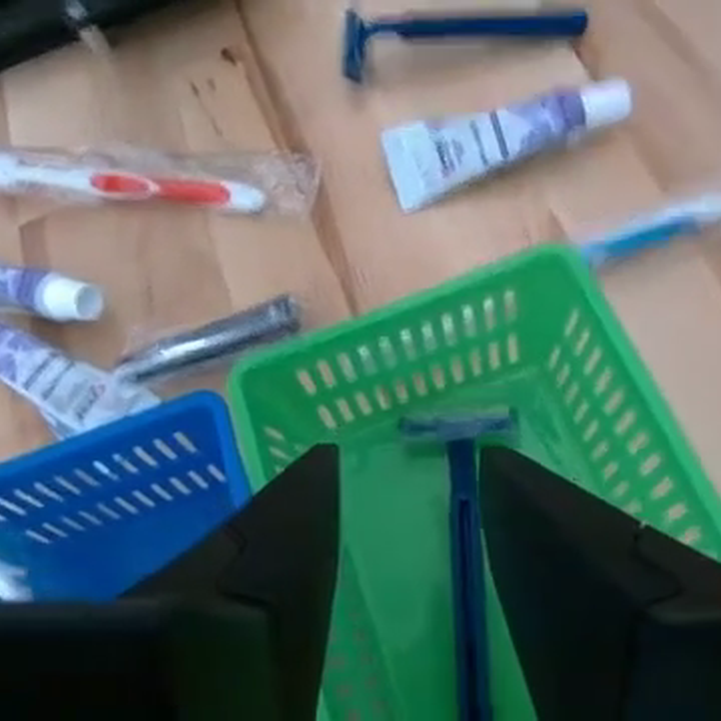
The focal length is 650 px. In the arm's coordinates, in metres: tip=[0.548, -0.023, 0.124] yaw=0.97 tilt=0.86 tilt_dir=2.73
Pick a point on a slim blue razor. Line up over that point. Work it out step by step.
Slim blue razor: at (461, 521)
Going straight down, the gripper lands at: (464, 591)
Error right in the picture ≈ 0.001 m
Error up in the picture ≈ 0.022 m
Picture right, in the arm's axes = (cos(yaw), sin(yaw)) = (cos(0.97), sin(0.97)) = (0.565, 0.825)
Picture up, in the arm's axes = (-sin(yaw), cos(yaw)) = (-0.825, 0.565)
Move = error right × picture right + error up × picture up = 0.001 × (0.565, 0.825) + 0.022 × (-0.825, 0.565) = (-0.018, 0.013) m
Goal = tip + move = (0.548, -0.023) + (-0.018, 0.013) = (0.530, -0.010) m
Length of the move = √((-0.018)² + 0.013²) = 0.022 m
Lined up already (within 0.02 m)? 0.022 ≥ 0.02, so no
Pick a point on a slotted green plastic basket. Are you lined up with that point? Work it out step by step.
Slotted green plastic basket: at (603, 401)
Going straight down, the gripper lands at: (464, 591)
Error right in the picture ≈ 0.048 m
Error up in the picture ≈ 0.047 m
Picture right, in the arm's axes = (cos(yaw), sin(yaw)) = (cos(0.97), sin(0.97)) = (0.565, 0.825)
Picture up, in the arm's axes = (-sin(yaw), cos(yaw)) = (-0.825, 0.565)
Move = error right × picture right + error up × picture up = 0.048 × (0.565, 0.825) + 0.047 × (-0.825, 0.565) = (-0.012, 0.066) m
Goal = tip + move = (0.548, -0.023) + (-0.012, 0.066) = (0.536, 0.043) m
Length of the move = √((-0.012)² + 0.066²) = 0.067 m
Lined up (within 0.02 m)? 0.067 ≥ 0.02, so no
